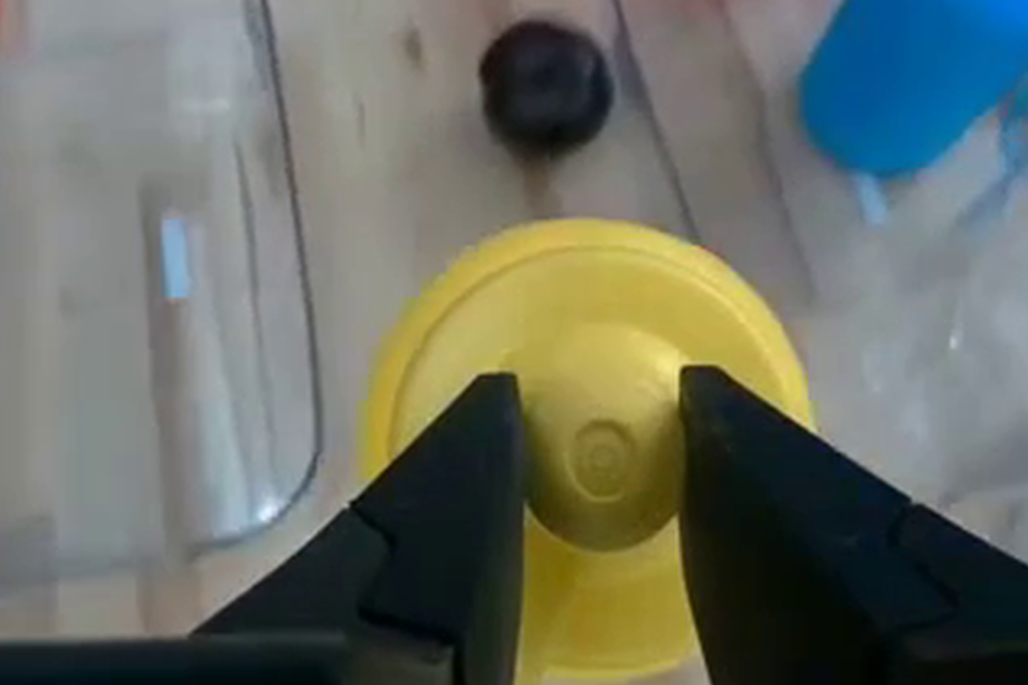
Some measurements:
1. Tell me the width of the dark round plum located at (547, 92) in the real world. In mm, please.
52
